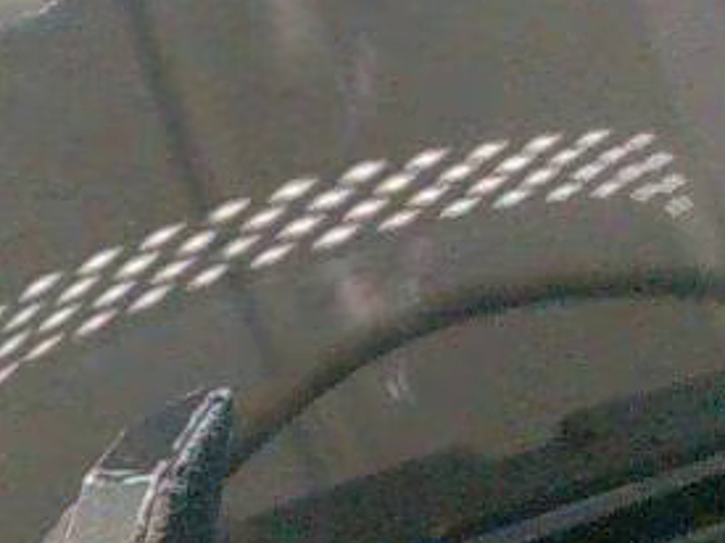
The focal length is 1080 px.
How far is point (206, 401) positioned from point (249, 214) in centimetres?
26.1

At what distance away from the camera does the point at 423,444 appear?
384 millimetres

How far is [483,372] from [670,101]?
12.4 cm

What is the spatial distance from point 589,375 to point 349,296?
0.099 meters

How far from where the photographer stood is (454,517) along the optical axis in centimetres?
38.3

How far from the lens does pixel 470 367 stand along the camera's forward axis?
1.274ft

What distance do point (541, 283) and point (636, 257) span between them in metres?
0.040

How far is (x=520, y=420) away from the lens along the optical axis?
15.54 inches

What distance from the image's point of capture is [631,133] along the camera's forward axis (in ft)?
1.316

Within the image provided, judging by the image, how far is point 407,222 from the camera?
1.241 ft

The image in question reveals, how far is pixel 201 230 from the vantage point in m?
0.358

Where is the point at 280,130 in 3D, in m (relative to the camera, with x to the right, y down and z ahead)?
(-0.028, -0.047, 0.362)

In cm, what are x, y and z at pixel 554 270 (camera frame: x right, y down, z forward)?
(7.0, 0.0, 39.6)

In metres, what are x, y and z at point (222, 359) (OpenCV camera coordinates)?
(-0.047, 0.030, 0.362)

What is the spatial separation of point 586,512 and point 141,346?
16.5 cm

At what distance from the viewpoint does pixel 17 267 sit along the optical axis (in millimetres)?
343

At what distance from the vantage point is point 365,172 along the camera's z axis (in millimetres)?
372

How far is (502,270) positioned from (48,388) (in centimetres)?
16.3
